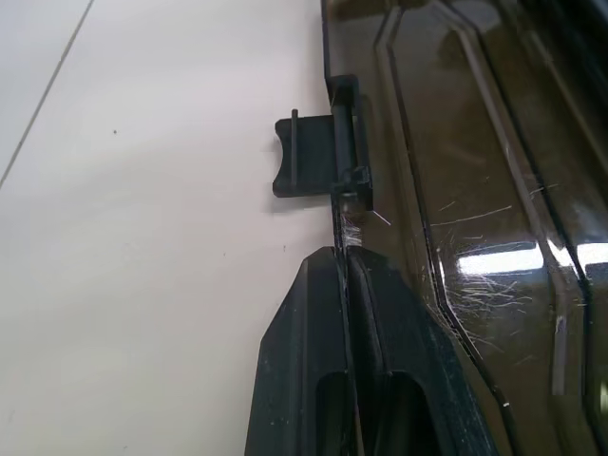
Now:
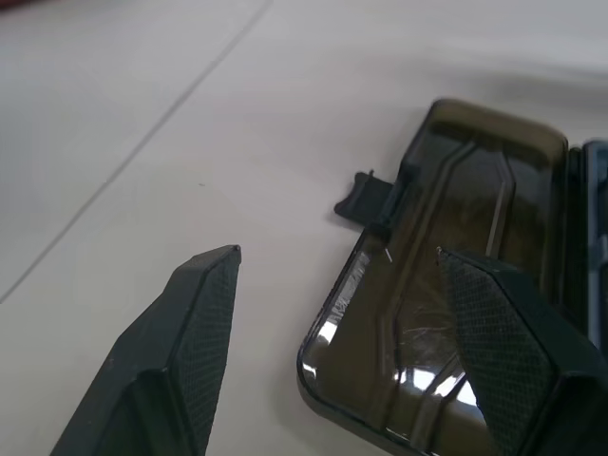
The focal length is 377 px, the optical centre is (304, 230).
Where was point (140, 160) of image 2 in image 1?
[42, 128]
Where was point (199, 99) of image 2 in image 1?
[90, 35]
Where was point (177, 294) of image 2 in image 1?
on the gripper
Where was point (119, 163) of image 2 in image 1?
[20, 141]
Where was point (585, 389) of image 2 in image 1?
on the gripper
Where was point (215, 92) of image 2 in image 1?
[106, 21]
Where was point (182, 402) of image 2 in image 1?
on the gripper
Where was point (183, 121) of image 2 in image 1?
[79, 66]
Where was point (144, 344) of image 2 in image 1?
on the gripper
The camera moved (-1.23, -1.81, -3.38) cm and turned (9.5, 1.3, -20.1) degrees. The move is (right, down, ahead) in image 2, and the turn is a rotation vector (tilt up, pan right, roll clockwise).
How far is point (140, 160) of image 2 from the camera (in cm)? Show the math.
In image 1: (42, 128)
Lens distortion: small
Without the rotation = (42, 128) rotated by (-9.5, -1.3, 20.1) degrees = (81, 109)
Disparity in x = 81 - 140 = -59 px
Pixels from centre = 81 - 304 = -223 px
Depth = (focal length * move right - pixels from centre * move ahead) / disparity = (377 * (-1.23) - (-223) * (-3.38)) / (-59) = (-463.71 - 753.74) / (-59) = -1217.45 / (-59) = 20.6 cm
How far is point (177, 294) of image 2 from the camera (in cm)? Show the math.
In image 1: it moves with the camera, so can't triangulate
Depth ≈ 7.1 cm
